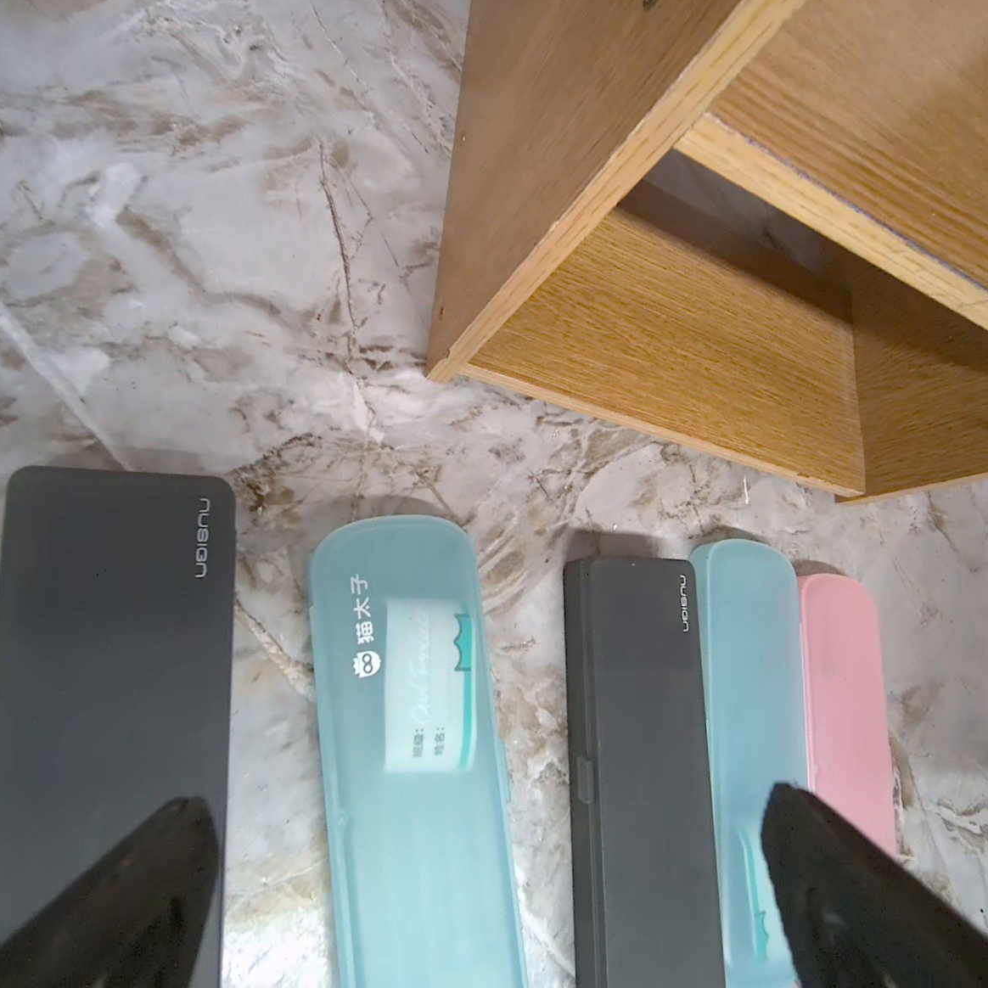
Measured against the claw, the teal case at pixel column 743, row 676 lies right.
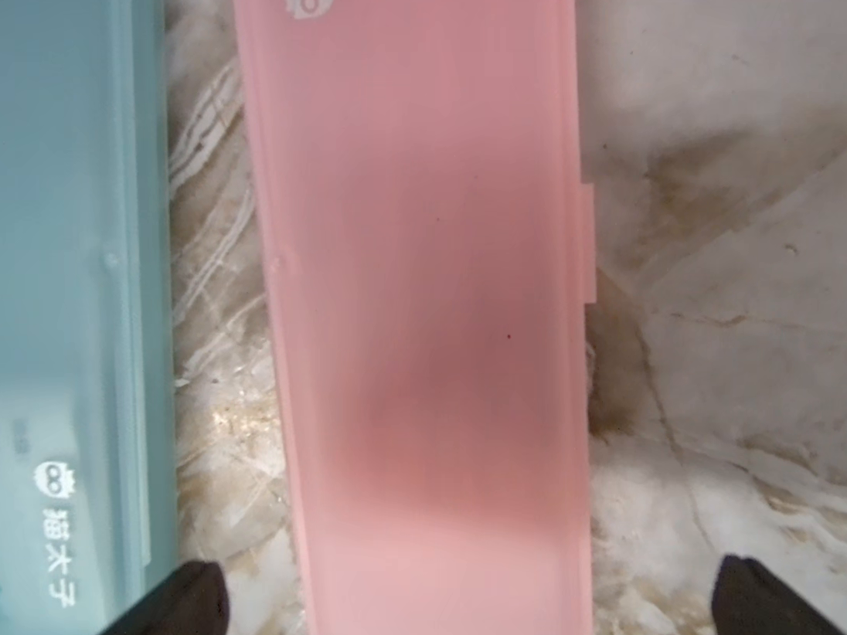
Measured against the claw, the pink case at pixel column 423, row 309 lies left.
